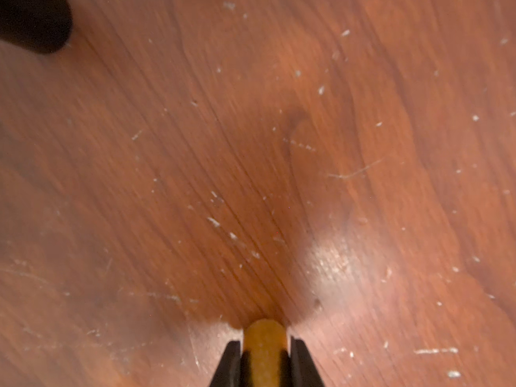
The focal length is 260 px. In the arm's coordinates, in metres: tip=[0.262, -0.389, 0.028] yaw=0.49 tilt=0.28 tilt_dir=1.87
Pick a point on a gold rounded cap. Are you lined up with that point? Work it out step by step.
Gold rounded cap: pixel (266, 336)
Where the gripper would land: (267, 348)
Error right in the picture ≈ 0.000 m
Error up in the picture ≈ 0.007 m
Picture right, in the arm's axes = (cos(yaw), sin(yaw)) = (cos(0.49), sin(0.49)) = (0.882, 0.471)
Picture up, in the arm's axes = (-sin(yaw), cos(yaw)) = (-0.471, 0.882)
Move = error right · picture right + error up · picture up = 0.000 · (0.882, 0.471) + 0.007 · (-0.471, 0.882) = (-0.003, 0.006) m
Target = tip + move = (0.262, -0.389) + (-0.003, 0.006) = (0.259, -0.383) m
Distance to move = √((-0.003)² + 0.006²) = 0.007 m
Lined up (within 0.02 m)? 0.007 < 0.02, so yes
